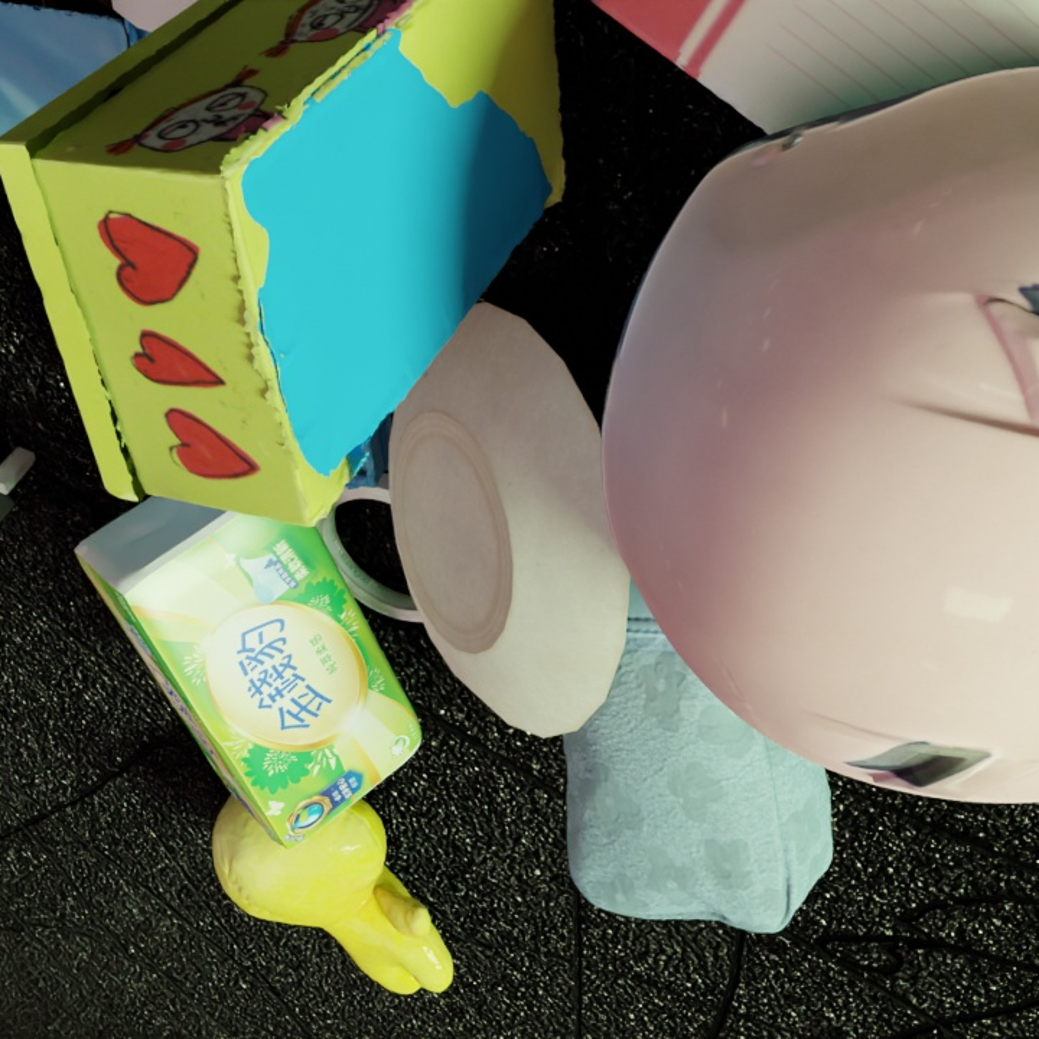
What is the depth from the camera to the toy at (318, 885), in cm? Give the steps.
Edges: (213, 829), (452, 960)
Real size across the view ≈ 18.1 cm
Size in the image = sqrt((452 - 213)^2 + (960 - 829)^2) = 273 px
Focal length ≈ 1320 px
Depth = focal length * real size / size in the image = 1320 * 18.1 / 273 = 87.5 cm
